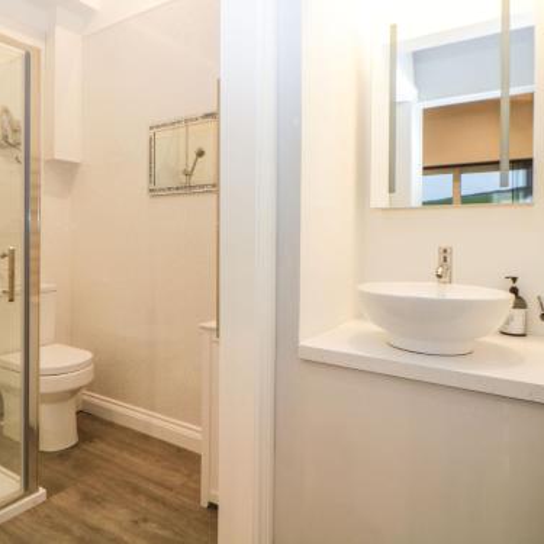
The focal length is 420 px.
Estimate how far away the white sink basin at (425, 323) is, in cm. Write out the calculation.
Opposite edges: (359, 297), (511, 307)
Actual size ≈ 38.5 cm
Apparent size = sqrt((511 - 359)^2 + (307 - 297)^2) = 152 px
Distance = focal length * actual size / apparent size = 420 * 38.5 / 152 = 106.4 cm
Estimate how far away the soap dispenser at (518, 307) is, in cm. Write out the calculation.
Opposite edges: (517, 276), (512, 336)
Actual size ≈ 19.7 cm
Apparent size = sqrt((517 - 512)^2 + (336 - 276)^2) = 60 px
Distance = focal length * actual size / apparent size = 420 * 19.7 / 60 = 137.9 cm
